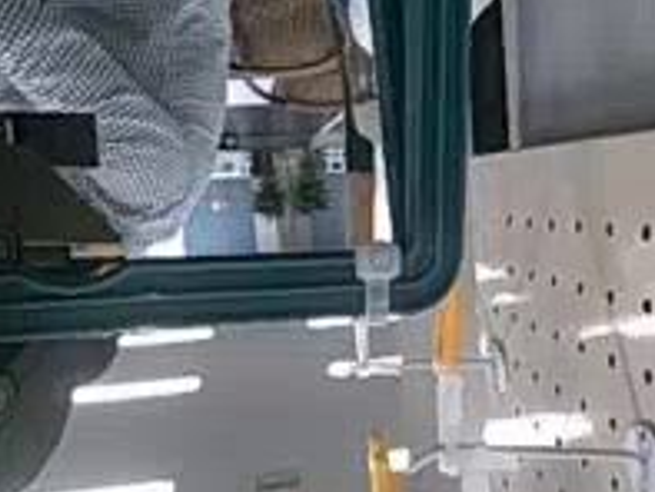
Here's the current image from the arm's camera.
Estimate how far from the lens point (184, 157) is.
The depth is 108.0 cm.
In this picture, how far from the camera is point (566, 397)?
35.2 cm.
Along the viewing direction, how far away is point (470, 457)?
Maybe 26.5 cm.
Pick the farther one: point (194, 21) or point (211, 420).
That would be point (211, 420).
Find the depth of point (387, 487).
Depth: 42.4 cm.
